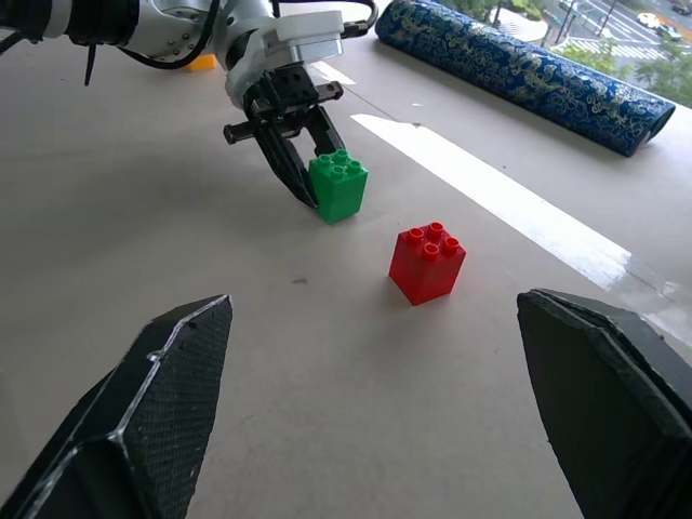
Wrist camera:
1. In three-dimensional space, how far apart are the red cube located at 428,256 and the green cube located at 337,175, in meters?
0.091 m.
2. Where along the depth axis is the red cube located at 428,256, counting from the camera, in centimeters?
24.4 cm.
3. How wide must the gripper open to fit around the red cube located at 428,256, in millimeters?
46 mm.
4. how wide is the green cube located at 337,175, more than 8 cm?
No.
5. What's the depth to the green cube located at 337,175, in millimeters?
293 mm.
